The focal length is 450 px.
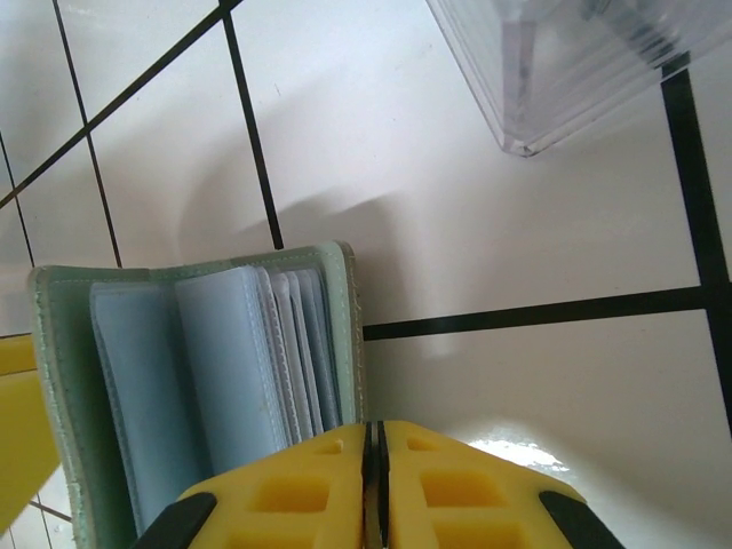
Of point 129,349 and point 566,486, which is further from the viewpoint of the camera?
point 129,349

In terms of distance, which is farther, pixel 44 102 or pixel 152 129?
pixel 44 102

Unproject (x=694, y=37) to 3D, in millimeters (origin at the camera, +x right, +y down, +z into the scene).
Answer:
(52, -38, 71)

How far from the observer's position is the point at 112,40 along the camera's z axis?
169 millimetres

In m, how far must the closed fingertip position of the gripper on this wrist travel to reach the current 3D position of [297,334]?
0.028

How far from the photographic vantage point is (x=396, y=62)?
10.2 centimetres

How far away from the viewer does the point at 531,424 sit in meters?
0.097

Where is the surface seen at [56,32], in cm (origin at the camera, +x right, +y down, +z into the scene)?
(-13.3, -10.6, 19.3)

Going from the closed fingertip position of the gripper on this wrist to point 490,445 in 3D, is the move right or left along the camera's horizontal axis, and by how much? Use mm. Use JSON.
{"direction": "right", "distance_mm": 27}

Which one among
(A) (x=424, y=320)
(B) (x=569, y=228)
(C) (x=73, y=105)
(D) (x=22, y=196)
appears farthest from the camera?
(D) (x=22, y=196)

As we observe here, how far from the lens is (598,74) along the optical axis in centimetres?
7.9

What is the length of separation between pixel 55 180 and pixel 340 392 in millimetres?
202

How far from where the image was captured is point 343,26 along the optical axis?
108mm

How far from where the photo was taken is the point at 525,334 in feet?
0.309

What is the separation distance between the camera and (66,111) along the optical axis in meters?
0.199

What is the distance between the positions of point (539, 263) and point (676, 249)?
0.023m

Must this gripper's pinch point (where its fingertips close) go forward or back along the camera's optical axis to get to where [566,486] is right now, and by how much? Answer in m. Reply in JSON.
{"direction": "back", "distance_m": 0.027}

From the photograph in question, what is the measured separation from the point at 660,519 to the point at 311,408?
7.1cm

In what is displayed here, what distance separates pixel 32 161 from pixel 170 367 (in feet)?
0.653

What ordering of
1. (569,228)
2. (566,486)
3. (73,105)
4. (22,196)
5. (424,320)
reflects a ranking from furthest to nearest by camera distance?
(22,196) → (73,105) → (424,320) → (569,228) → (566,486)

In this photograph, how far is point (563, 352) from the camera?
90 millimetres

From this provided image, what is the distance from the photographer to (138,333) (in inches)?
3.82

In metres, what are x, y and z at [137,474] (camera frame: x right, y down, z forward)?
(-0.052, 0.044, 0.102)

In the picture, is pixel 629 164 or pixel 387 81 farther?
pixel 387 81

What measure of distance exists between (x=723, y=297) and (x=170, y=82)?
0.534 feet

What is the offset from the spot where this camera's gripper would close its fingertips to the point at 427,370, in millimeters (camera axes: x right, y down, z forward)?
(13, -12, 17)

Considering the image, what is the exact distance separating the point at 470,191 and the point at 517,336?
3.2 cm
